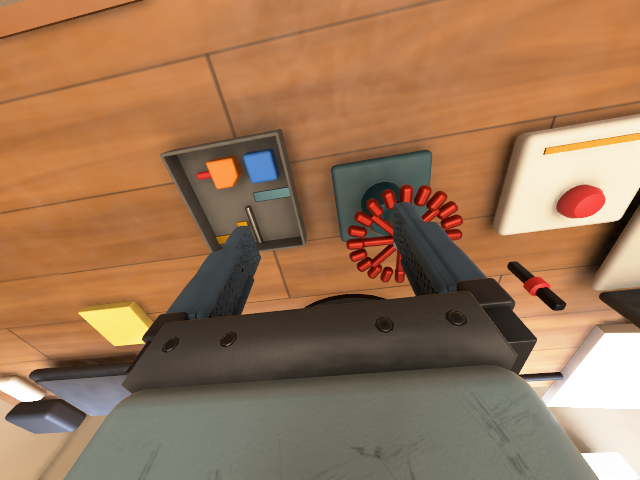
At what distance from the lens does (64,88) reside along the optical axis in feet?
0.82

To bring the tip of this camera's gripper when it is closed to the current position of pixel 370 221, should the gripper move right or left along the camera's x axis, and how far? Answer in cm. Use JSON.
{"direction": "right", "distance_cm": 4.4}

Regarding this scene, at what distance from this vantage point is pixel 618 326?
431 mm

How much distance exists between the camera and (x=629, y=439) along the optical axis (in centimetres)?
84.5

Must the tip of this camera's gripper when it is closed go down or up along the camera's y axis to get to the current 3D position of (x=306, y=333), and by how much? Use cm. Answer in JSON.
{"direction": "down", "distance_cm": 3.0}

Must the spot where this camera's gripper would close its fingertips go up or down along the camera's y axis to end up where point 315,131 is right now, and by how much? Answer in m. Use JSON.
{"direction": "up", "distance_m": 0.125}

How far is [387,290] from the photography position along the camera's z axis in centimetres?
40.5

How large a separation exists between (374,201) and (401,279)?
0.10m

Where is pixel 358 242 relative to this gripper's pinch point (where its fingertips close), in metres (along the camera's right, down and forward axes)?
(0.035, 0.007, 0.061)

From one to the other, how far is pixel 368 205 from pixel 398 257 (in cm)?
6.8

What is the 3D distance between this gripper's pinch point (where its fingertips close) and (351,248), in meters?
0.07

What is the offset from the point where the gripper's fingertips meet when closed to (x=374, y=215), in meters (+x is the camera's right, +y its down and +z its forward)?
(0.047, -0.017, 0.045)

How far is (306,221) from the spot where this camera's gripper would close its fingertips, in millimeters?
182

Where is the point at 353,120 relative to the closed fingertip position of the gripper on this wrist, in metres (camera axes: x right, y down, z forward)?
(0.038, -0.134, 0.108)

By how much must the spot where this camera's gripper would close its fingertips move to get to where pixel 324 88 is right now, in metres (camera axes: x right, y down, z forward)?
(0.004, -0.161, 0.092)

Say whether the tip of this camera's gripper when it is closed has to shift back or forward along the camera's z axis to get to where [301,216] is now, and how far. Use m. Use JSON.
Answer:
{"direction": "forward", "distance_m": 0.161}

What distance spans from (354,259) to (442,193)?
0.10 metres

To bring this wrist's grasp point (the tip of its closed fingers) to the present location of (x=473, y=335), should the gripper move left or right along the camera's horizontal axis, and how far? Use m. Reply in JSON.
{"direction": "right", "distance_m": 0.034}

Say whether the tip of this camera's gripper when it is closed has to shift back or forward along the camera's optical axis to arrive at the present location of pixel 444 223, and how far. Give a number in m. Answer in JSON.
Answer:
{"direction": "forward", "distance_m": 0.049}

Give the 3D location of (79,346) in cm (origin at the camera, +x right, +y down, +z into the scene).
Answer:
(-55.4, 24.5, 51.7)
